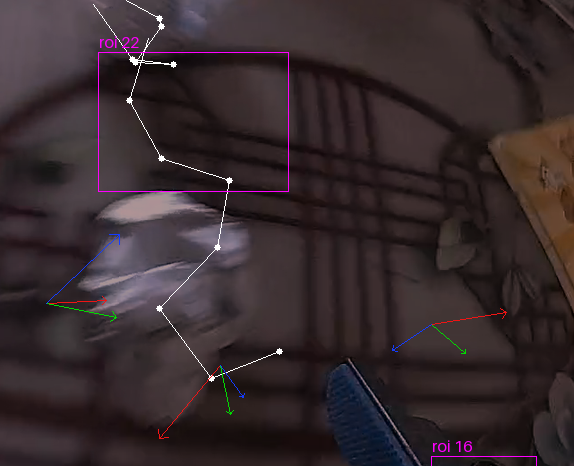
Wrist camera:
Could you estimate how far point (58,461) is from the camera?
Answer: around 17.6 centimeters
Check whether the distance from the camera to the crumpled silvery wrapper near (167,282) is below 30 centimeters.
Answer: yes
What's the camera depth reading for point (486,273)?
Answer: around 29.2 centimeters
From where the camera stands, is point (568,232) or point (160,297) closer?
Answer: point (160,297)
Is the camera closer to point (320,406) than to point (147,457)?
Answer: no
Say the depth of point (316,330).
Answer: around 23.9 centimeters
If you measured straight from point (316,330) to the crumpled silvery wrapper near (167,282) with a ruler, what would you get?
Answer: around 8.6 centimeters
